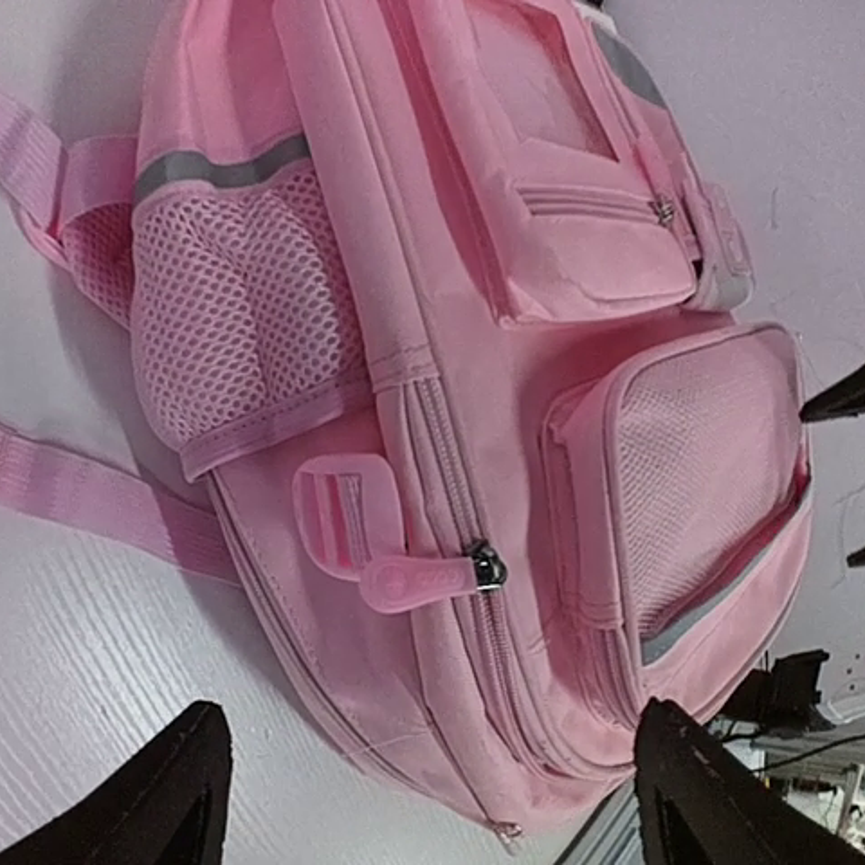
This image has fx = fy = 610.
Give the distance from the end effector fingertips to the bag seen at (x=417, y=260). Estimated at 106mm.
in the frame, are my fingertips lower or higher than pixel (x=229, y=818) The fingertips are higher in the frame.
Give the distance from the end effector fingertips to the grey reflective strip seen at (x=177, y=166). Estimated at 148mm.
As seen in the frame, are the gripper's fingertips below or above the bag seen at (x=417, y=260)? In the frame, the gripper's fingertips are below the bag seen at (x=417, y=260).
